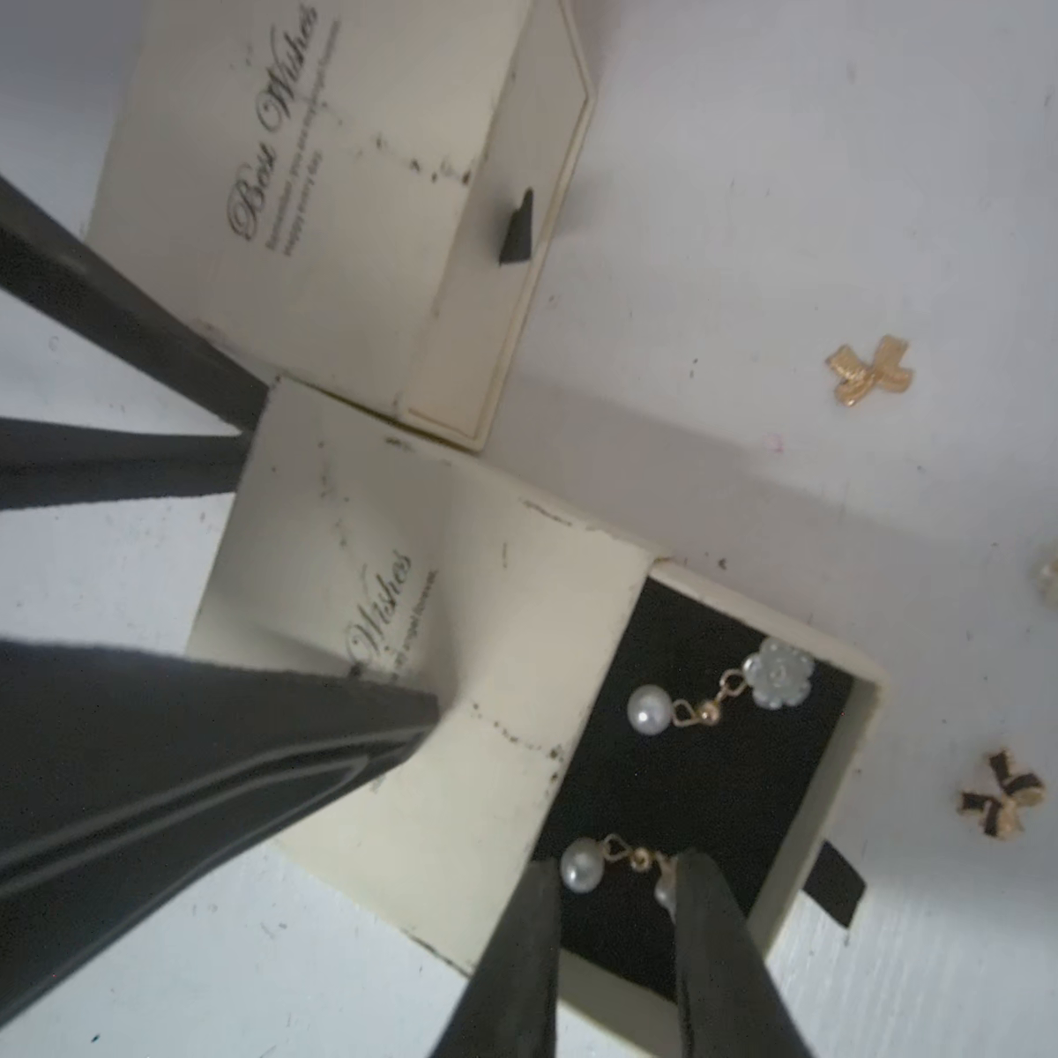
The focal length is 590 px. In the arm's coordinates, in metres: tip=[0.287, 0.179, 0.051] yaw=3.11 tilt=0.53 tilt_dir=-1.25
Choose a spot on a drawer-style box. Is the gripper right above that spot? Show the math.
Drawer-style box: at (422, 567)
Going straight down, the gripper lands at: (613, 795)
Gap right in the picture ≈ -0.031 m
Gap up in the picture ≈ 0.047 m
Picture right, in the arm's axes = (cos(yaw), sin(yaw)) = (cos(3.11), sin(3.11)) = (-1.000, 0.032)
Picture up, in the arm's axes = (-sin(yaw), cos(yaw)) = (-0.032, -1.000)
Move = gap right * picture right + gap up * picture up = -0.031 * (-1.000, 0.032) + 0.047 * (-0.032, -1.000) = (0.029, -0.048) m
Target = tip + move = (0.287, 0.179) + (0.029, -0.048) = (0.316, 0.131) m
Length of the move = sqrt(0.029^2 + (-0.048)^2) = 0.056 m
Lined up (within 0.02 m)? 0.056 >= 0.02, so no
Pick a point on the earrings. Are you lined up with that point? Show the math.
Earrings: at (647, 708)
Going straight down, the gripper lands at: (613, 795)
Gap right in the picture ≈ 0.007 m
Gap up in the picture ≈ 0.018 m
Picture right, in the arm's axes = (cos(yaw), sin(yaw)) = (cos(3.11), sin(3.11)) = (-1.000, 0.032)
Picture up, in the arm's axes = (-sin(yaw), cos(yaw)) = (-0.032, -1.000)
Move = gap right * picture right + gap up * picture up = 0.007 * (-1.000, 0.032) + 0.018 * (-0.032, -1.000) = (-0.008, -0.018) m
Target = tip + move = (0.287, 0.179) + (-0.008, -0.018) = (0.279, 0.161) m
Length of the move = sqrt((-0.008)^2 + (-0.018)^2) = 0.01970 m
Lined up (within 0.02 m)? 0.01970 < 0.02, so yes
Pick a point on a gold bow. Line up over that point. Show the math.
Gold bow: at (872, 368)
Going straight down, the gripper lands at: (613, 795)
Gap right in the picture ≈ 0.053 m
Gap up in the picture ≈ 0.087 m
Picture right, in the arm's axes = (cos(yaw), sin(yaw)) = (cos(3.11), sin(3.11)) = (-1.000, 0.032)
Picture up, in the arm's axes = (-sin(yaw), cos(yaw)) = (-0.032, -1.000)
Move = gap right * picture right + gap up * picture up = 0.053 * (-1.000, 0.032) + 0.087 * (-0.032, -1.000) = (-0.056, -0.085) m
Target = tip + move = (0.287, 0.179) + (-0.056, -0.085) = (0.231, 0.094) m
Length of the move = sqrt((-0.056)^2 + (-0.085)^2) = 0.102 m
Lined up already (within 0.02 m)? 0.102 >= 0.02, so no
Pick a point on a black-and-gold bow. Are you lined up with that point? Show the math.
Black-and-gold bow: at (1011, 800)
Going straight down, the gripper lands at: (613, 795)
Gap right in the picture ≈ 0.080 m
Gap up in the picture ≈ 0.005 m
Picture right, in the arm's axes = (cos(yaw), sin(yaw)) = (cos(3.11), sin(3.11)) = (-1.000, 0.032)
Picture up, in the arm's axes = (-sin(yaw), cos(yaw)) = (-0.032, -1.000)
Move = gap right * picture right + gap up * picture up = 0.080 * (-1.000, 0.032) + 0.005 * (-0.032, -1.000) = (-0.080, -0.002) m
Target = tip + move = (0.287, 0.179) + (-0.080, -0.002) = (0.207, 0.177) m
Length of the move = sqrt((-0.080)^2 + (-0.002)^2) = 0.080 m
Lined up (within 0.02 m)? 0.080 >= 0.02, so no
